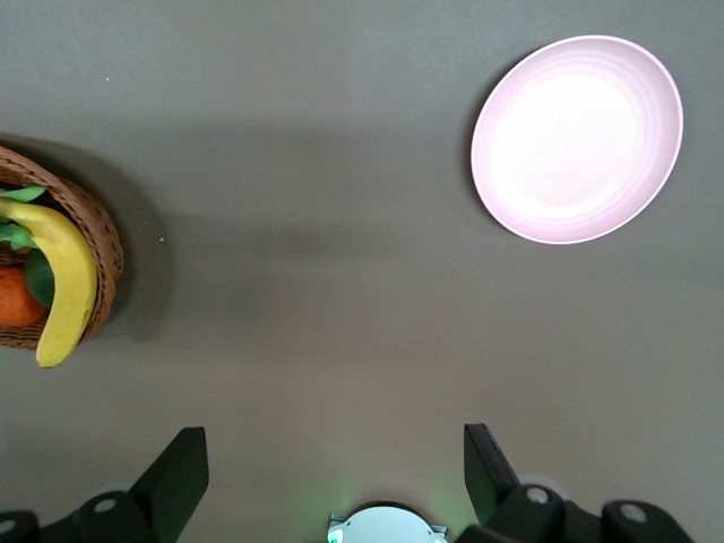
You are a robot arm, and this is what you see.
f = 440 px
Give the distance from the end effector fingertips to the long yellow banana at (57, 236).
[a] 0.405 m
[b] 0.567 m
a
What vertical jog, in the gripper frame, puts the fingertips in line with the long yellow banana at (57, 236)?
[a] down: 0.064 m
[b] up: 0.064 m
b
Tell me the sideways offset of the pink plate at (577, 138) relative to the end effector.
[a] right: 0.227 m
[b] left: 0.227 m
a
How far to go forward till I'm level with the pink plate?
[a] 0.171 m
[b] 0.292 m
b
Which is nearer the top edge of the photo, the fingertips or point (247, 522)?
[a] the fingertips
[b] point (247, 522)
a
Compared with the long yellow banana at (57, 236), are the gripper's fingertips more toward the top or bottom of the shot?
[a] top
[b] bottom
b
